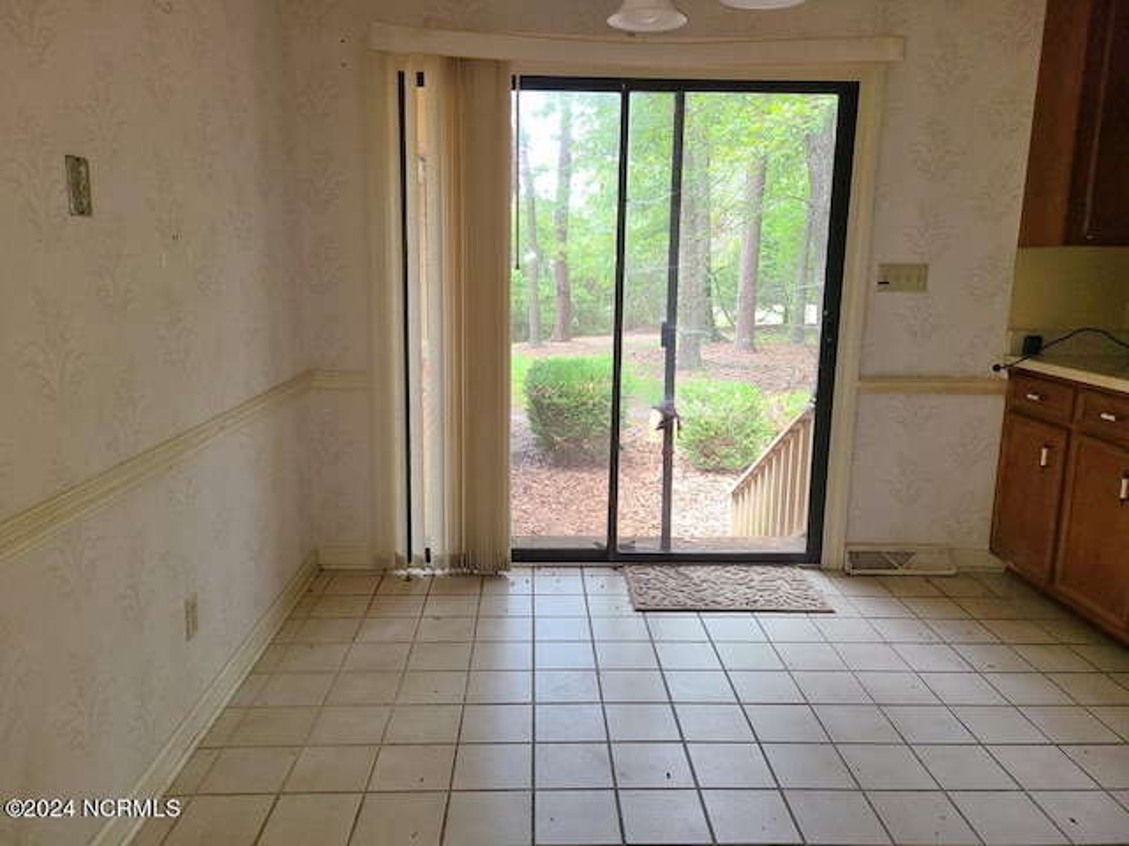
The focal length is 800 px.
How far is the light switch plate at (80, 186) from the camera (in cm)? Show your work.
Edges: (76, 155), (81, 217)
Actual size: about 12.1 cm
Size in pixels = sqrt((81 - 76)^2 + (217 - 155)^2) = 62 px
Depth = focal length * actual size / size in pixels = 800 * 12.1 / 62 = 156.1 cm
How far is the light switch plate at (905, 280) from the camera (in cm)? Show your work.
Edges: (876, 277), (928, 278)
Actual size: about 20.8 cm
Size in pixels = sqrt((928 - 876)^2 + (278 - 277)^2) = 52 px
Depth = focal length * actual size / size in pixels = 800 * 20.8 / 52 = 320.0 cm
